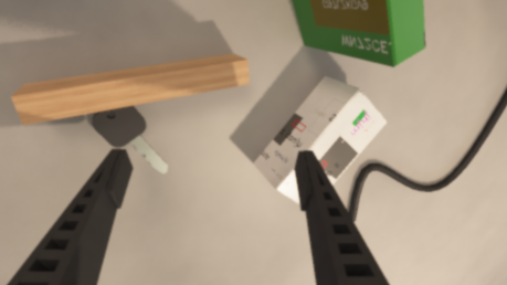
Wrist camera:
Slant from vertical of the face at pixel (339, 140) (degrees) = 90
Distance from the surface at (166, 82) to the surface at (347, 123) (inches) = 4.0
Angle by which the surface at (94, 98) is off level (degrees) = 0
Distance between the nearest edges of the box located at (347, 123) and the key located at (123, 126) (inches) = 2.2
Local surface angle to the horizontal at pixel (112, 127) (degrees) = 0
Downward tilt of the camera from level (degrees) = 54
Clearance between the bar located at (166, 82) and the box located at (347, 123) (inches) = 1.9
